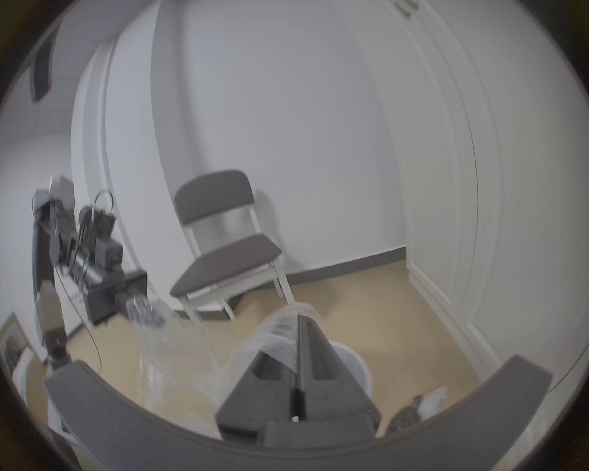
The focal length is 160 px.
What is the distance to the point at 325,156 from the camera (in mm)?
779

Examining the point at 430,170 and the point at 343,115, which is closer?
the point at 430,170

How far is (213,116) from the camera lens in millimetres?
747

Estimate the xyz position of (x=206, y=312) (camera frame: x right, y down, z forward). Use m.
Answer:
(-0.561, 0.494, 0.875)

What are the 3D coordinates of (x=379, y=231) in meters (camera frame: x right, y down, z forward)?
(0.509, -0.022, 0.871)

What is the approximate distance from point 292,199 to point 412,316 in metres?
0.823

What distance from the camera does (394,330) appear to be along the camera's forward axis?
1.676 ft

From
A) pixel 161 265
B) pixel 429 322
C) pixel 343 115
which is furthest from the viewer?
pixel 161 265

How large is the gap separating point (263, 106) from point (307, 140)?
0.321 m

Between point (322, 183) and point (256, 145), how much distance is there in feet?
1.390

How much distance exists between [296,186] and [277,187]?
0.107 metres

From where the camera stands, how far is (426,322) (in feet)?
1.544

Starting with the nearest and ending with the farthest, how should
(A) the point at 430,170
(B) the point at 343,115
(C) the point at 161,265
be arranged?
(A) the point at 430,170, (B) the point at 343,115, (C) the point at 161,265

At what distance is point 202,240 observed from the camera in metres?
0.791

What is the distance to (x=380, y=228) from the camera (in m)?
0.865

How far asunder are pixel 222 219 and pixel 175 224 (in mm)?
304

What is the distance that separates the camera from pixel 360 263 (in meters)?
0.946

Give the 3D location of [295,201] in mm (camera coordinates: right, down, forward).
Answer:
(9, -191, 876)

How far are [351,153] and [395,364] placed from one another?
3.104ft

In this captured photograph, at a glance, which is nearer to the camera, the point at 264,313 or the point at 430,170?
the point at 430,170

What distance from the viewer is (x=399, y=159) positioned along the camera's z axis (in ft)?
1.783

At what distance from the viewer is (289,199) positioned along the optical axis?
877 mm
